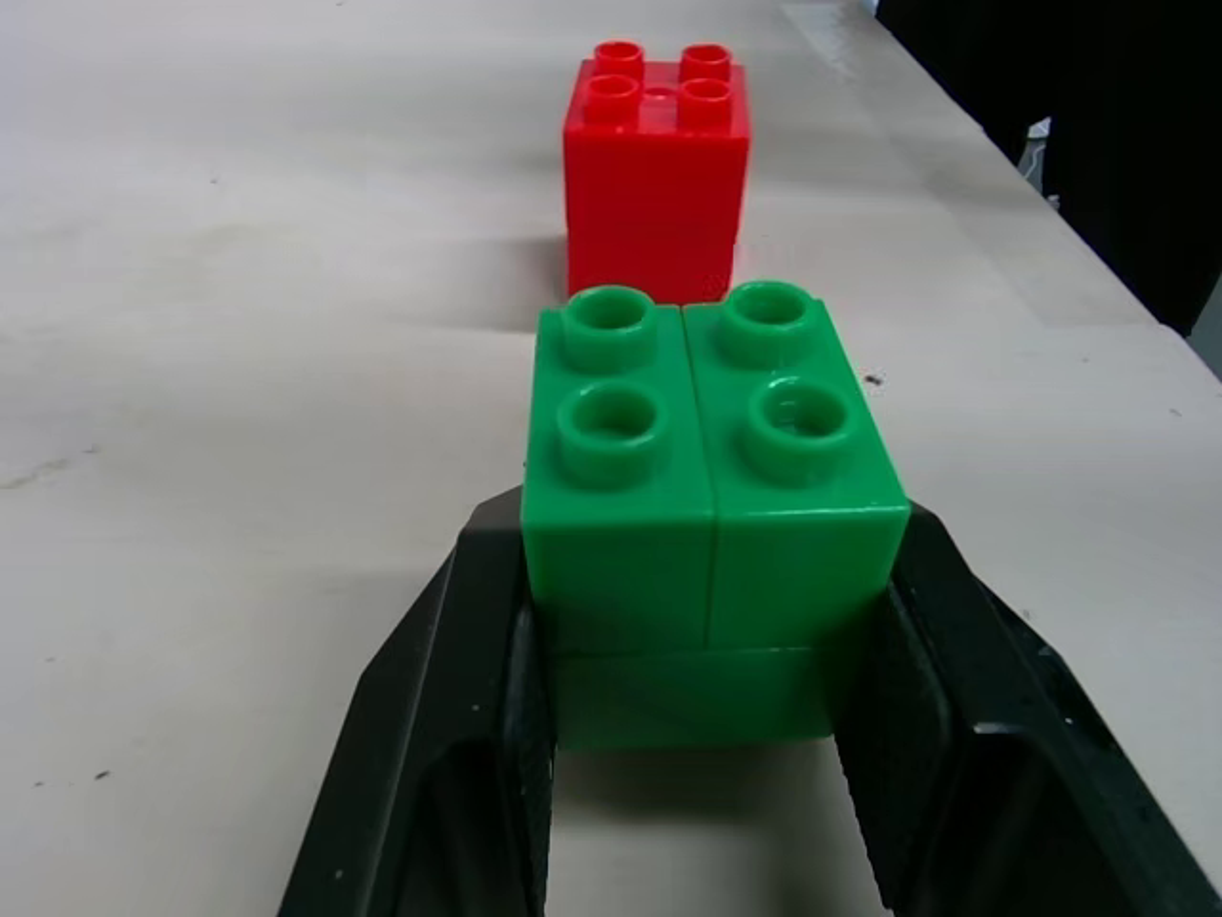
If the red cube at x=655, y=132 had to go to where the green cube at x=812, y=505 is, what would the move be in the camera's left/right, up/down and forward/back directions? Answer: 1.0cm right; 5.6cm down; 5.4cm back
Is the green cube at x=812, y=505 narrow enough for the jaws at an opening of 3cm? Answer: yes
